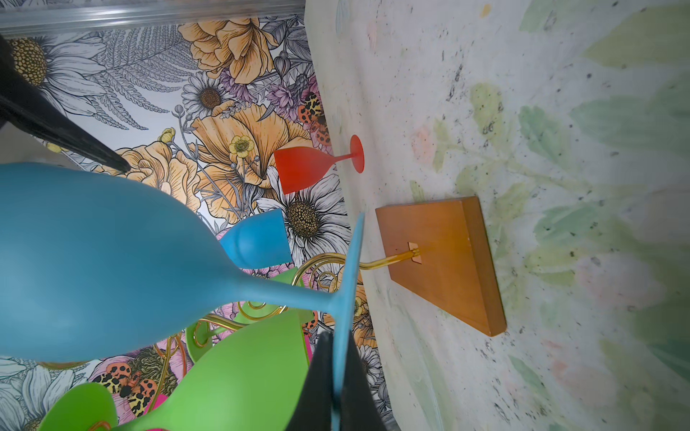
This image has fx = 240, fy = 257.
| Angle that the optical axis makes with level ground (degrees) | 14° |
